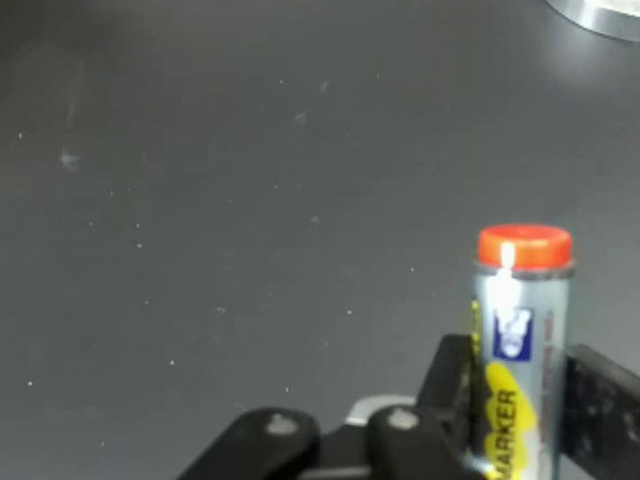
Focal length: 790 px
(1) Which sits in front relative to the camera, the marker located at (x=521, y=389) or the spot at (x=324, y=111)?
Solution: The marker located at (x=521, y=389).
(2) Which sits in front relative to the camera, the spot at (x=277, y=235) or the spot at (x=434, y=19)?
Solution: The spot at (x=277, y=235).
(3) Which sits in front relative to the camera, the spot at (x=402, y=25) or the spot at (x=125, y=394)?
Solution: The spot at (x=125, y=394).
